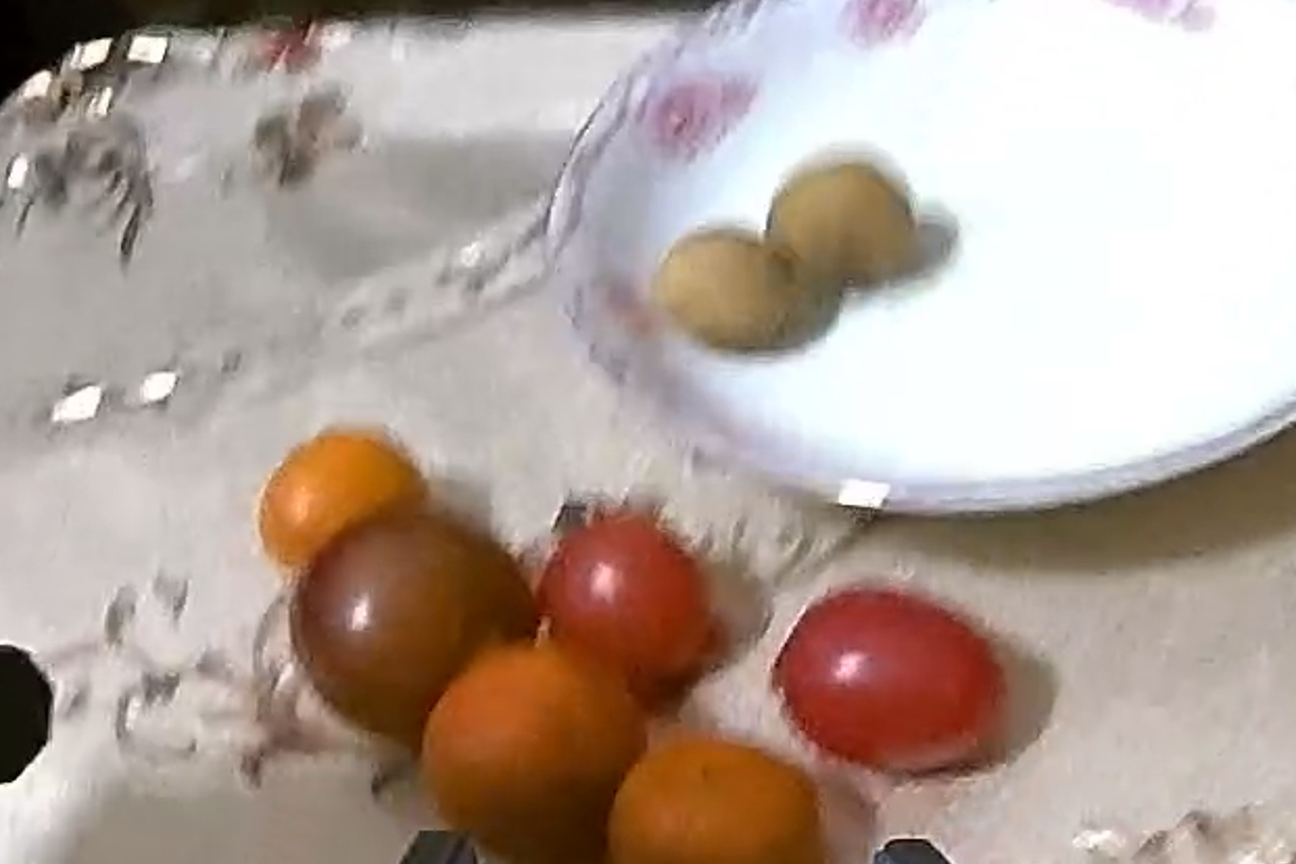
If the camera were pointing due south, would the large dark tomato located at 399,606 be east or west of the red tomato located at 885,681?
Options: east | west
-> east
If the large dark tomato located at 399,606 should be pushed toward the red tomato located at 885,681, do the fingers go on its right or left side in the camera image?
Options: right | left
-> left
